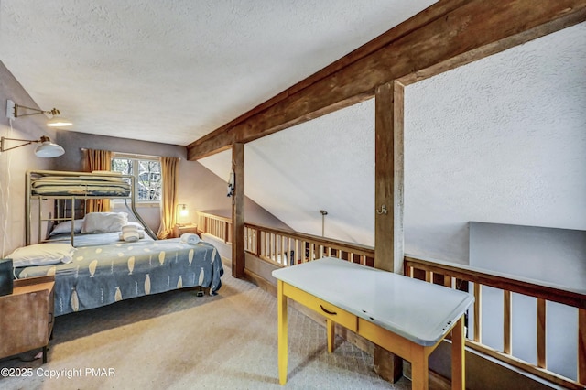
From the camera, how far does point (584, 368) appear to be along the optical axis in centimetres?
118

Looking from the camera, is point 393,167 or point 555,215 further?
point 555,215

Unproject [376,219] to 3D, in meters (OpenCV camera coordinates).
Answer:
(0.60, 0.17, 1.78)

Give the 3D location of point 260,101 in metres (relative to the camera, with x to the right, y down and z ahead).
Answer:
(-0.38, -1.10, 2.92)

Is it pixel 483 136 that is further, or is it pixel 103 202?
pixel 103 202

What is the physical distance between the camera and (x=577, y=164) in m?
1.69

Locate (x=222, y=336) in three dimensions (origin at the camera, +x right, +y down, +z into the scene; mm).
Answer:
(-639, 1275, 2244)

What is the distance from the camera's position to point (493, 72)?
1.52m

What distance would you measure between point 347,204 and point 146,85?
9.54 ft

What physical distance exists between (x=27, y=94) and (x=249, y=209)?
451 cm

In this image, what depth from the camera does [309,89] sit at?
2357 millimetres

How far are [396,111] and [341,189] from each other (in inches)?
76.0

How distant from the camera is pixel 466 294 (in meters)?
1.33

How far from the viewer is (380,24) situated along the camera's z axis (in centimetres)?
157

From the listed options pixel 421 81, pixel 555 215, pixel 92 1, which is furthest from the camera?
pixel 555 215

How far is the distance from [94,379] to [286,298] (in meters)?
1.45

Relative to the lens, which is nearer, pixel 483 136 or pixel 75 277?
pixel 483 136

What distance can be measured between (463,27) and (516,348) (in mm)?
3546

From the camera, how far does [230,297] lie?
3.08 m

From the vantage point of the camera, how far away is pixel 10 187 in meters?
2.33

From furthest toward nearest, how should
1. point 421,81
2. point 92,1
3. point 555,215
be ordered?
point 555,215 → point 421,81 → point 92,1

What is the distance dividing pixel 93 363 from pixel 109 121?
11.1 ft

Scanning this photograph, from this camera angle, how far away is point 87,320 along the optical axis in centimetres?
249
